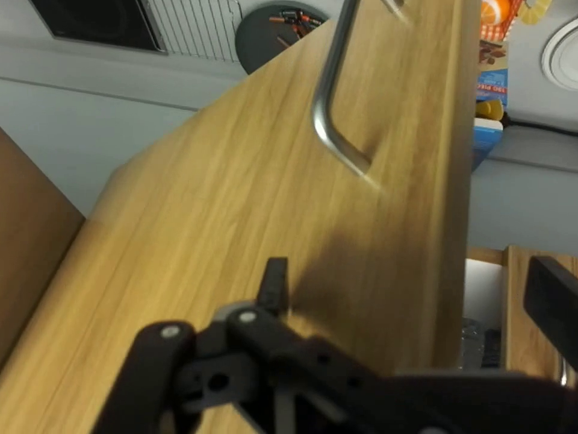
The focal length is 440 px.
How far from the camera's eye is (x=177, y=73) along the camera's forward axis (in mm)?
1120

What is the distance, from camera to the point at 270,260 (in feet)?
0.494

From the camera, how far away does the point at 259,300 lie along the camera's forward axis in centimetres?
12.9

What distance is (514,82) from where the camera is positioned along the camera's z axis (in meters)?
0.872

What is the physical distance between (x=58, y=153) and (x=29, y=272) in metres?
0.682

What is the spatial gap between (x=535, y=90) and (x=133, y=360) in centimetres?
98.5

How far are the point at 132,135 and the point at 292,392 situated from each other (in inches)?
41.44

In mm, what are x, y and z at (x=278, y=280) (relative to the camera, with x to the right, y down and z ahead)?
(-3, 20, 138)

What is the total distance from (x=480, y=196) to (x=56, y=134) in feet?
3.196

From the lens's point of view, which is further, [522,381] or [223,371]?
[223,371]

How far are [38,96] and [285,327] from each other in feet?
4.066

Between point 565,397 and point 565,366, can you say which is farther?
point 565,366

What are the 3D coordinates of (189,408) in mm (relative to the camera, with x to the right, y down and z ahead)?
(-25, 47, 111)

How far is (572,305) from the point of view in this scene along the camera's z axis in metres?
0.125

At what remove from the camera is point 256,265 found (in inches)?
7.80

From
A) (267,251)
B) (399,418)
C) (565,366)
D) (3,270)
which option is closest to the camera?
(399,418)

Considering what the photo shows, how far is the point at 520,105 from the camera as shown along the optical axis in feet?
3.009

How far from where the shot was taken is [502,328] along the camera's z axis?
41.7cm

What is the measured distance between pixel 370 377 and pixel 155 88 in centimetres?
113.2

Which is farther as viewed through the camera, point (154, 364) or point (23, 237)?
point (23, 237)

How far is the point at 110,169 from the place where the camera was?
101.6 centimetres

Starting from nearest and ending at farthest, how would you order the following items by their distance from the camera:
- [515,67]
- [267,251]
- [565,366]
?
[267,251]
[565,366]
[515,67]

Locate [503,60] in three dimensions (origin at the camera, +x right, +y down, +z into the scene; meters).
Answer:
(0.389, -0.284, 0.778)
